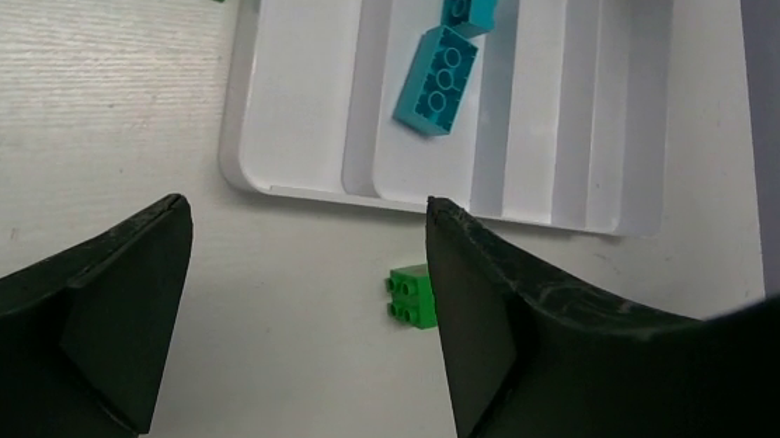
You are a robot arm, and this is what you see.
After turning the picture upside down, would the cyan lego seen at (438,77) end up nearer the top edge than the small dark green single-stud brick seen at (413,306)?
No
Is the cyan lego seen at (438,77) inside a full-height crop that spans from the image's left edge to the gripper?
No
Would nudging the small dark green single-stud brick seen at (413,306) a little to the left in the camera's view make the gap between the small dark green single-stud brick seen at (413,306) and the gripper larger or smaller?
Smaller
